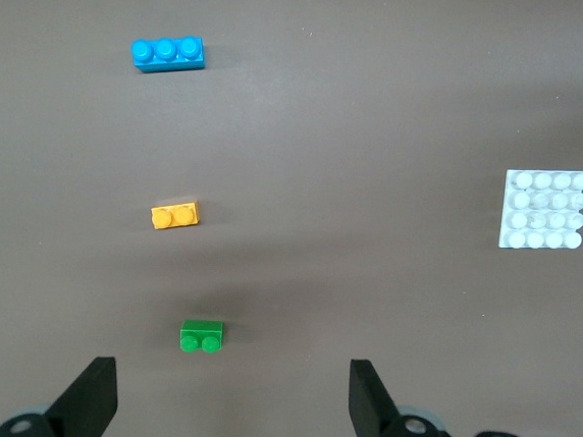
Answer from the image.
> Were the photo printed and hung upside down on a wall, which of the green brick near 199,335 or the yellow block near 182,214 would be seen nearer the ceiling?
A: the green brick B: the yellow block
A
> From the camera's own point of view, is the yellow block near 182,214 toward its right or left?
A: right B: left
B
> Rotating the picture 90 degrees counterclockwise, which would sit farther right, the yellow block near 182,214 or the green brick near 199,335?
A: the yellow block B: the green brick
B
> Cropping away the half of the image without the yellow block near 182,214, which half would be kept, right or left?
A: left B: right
A
